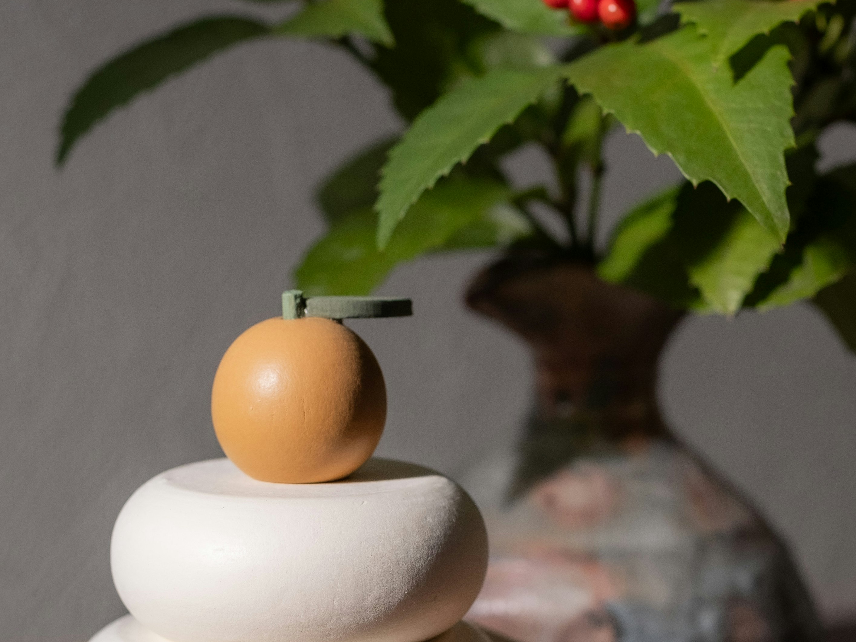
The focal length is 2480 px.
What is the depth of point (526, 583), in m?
0.452
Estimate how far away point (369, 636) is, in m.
0.360
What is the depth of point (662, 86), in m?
0.409
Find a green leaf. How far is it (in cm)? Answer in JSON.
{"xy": [703, 113], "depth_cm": 40.2}
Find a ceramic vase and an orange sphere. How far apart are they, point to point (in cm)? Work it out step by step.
Ceramic vase: at (647, 563), depth ≈ 44.9 cm
Orange sphere: at (298, 401), depth ≈ 36.9 cm
Difference in the image plane ≈ 6.6 cm
Depth difference = 44.9 − 36.9 = 8.0 cm
Distance = √(difference in the image plane² + depth difference²) = √(6.6² + 8.0²) = 10.4 cm
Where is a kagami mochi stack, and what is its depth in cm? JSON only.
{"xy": [290, 582], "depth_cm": 35.3}
